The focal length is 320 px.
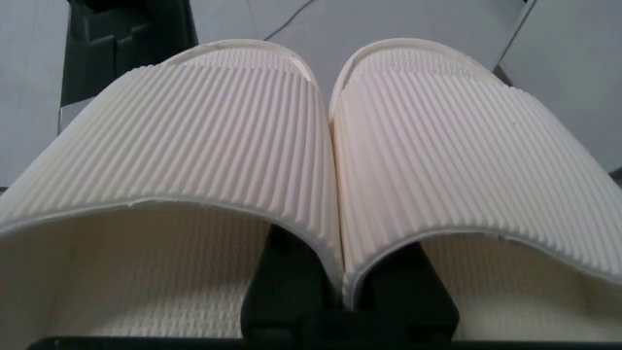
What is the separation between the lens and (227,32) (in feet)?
3.121

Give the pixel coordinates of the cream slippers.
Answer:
(224, 126)
